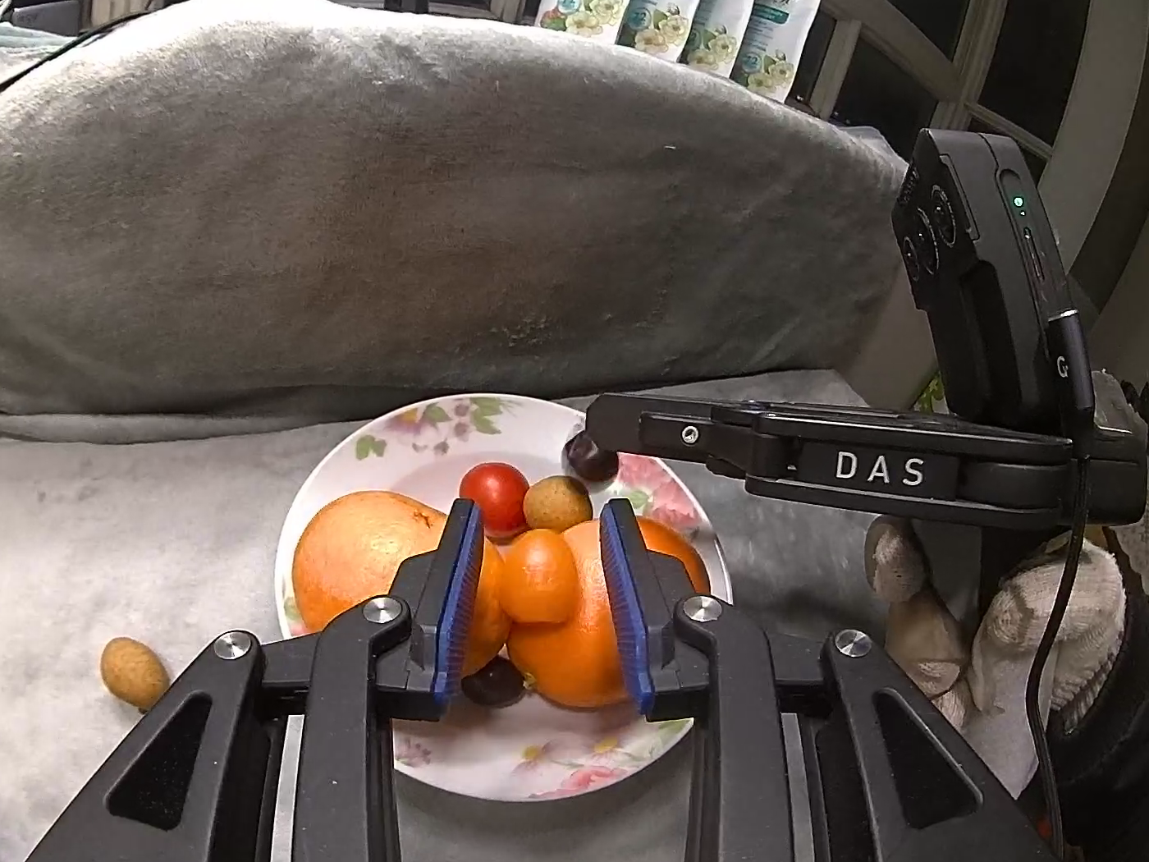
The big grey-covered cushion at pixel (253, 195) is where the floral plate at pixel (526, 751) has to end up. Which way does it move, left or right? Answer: left
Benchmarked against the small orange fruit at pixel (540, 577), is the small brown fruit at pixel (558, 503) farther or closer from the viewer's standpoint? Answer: farther
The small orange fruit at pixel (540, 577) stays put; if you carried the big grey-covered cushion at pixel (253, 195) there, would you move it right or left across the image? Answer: right
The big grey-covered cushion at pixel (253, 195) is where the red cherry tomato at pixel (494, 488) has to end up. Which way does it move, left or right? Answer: left
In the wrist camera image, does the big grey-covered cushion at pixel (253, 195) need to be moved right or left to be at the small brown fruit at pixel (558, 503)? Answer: right
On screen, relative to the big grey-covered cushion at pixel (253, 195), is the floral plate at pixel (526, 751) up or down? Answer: down
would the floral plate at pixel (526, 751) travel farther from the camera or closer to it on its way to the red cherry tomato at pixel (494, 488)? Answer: farther
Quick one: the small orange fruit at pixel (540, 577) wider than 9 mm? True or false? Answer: true
